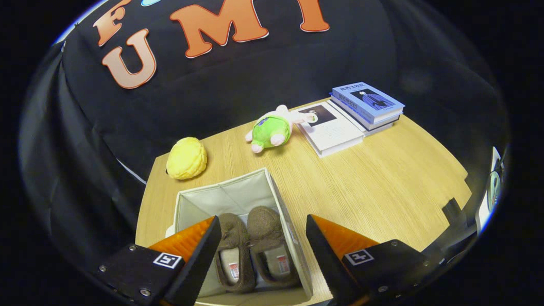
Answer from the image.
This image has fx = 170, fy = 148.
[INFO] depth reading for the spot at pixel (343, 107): 604mm
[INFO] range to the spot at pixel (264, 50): 599mm
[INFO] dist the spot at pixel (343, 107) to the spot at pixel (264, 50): 431mm
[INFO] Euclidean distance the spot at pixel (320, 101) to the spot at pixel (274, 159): 447mm
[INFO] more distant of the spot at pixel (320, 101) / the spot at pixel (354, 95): The spot at pixel (320, 101)
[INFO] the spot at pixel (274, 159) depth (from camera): 531mm
